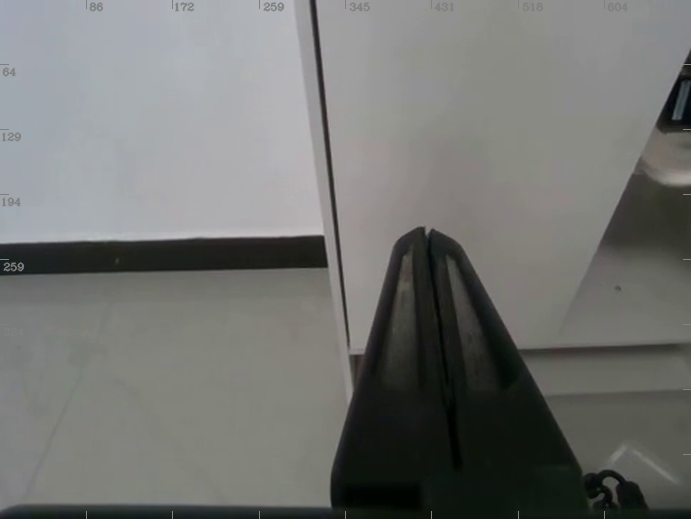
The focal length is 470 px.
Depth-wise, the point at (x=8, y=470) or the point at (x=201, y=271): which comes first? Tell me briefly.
Looks like the point at (x=8, y=470).

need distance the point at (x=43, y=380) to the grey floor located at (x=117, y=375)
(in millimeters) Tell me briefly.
Somewhere around 99 mm.

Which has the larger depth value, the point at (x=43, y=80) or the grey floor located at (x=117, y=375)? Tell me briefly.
The farther one is the grey floor located at (x=117, y=375).

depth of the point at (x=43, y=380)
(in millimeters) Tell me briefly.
The camera is 670 mm from the point at (x=43, y=380).

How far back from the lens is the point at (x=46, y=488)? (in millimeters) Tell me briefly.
It's roughly 583 mm from the lens.

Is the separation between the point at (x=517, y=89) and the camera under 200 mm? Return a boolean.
False

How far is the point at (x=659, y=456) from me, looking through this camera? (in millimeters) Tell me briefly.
I'd estimate 548 mm.

